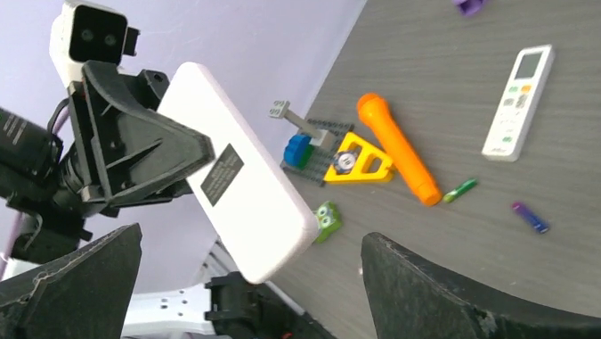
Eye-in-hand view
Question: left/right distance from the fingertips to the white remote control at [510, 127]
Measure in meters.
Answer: 0.305 m right

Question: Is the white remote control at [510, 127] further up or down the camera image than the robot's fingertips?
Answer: up

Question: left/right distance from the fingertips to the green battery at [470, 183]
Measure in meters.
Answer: 0.270 m right

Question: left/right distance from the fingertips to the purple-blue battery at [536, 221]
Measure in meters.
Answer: 0.301 m right

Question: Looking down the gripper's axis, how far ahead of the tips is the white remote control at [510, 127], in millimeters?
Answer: 272 mm

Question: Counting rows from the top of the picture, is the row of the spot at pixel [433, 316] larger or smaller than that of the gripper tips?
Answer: larger

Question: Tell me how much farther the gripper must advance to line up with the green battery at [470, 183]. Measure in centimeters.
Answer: 23.6 cm

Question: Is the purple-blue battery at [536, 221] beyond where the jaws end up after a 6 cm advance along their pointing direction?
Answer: yes

